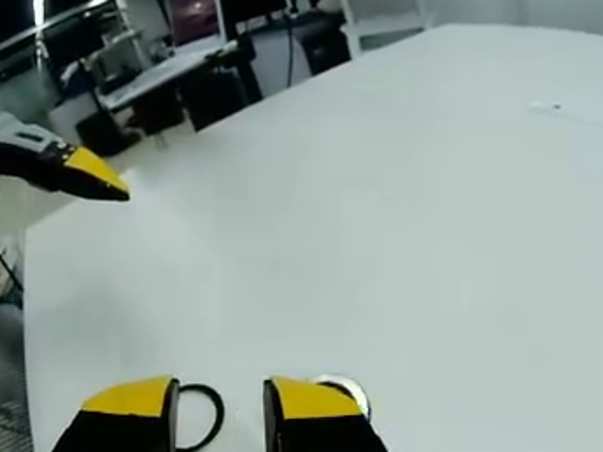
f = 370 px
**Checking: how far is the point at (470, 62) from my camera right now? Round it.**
58 centimeters

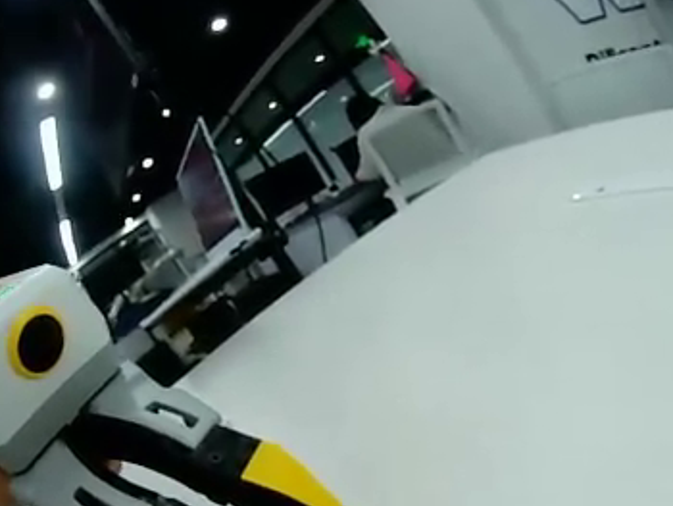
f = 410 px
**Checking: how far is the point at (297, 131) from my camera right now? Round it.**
403 centimeters

